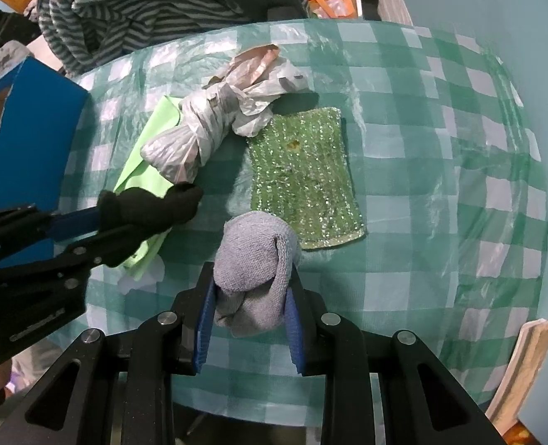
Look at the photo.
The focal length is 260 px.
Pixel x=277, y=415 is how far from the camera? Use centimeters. Roughly 18.0 cm from the viewpoint.
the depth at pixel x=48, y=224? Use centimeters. 12.0 cm or so.
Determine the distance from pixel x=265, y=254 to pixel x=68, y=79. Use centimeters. I get 32.3 cm.
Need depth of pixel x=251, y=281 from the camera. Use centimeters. Estimated at 10.1 cm.
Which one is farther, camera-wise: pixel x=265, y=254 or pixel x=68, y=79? Pixel x=68, y=79 lies farther out.
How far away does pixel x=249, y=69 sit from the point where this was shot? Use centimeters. Roughly 17.4 cm.
